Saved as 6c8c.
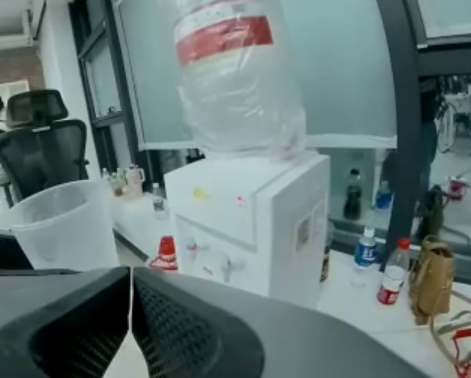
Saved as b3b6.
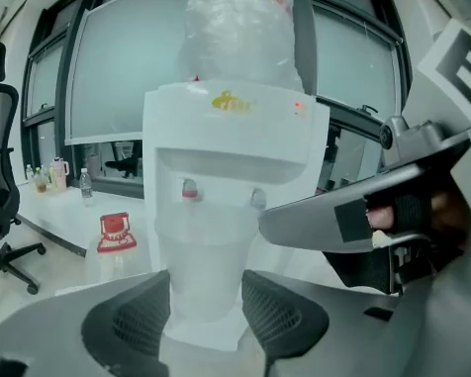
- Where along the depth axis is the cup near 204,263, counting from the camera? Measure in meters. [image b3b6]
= 0.07
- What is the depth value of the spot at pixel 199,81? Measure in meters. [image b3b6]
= 0.19
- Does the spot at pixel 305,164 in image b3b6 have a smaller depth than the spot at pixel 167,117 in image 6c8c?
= yes
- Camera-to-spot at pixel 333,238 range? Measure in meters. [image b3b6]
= 0.07
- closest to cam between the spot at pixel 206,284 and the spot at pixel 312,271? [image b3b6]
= spot at pixel 206,284
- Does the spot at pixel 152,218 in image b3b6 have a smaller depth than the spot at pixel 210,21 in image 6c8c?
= yes
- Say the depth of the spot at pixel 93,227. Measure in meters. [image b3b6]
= 0.57
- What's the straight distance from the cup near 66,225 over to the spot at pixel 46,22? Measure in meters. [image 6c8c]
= 3.09
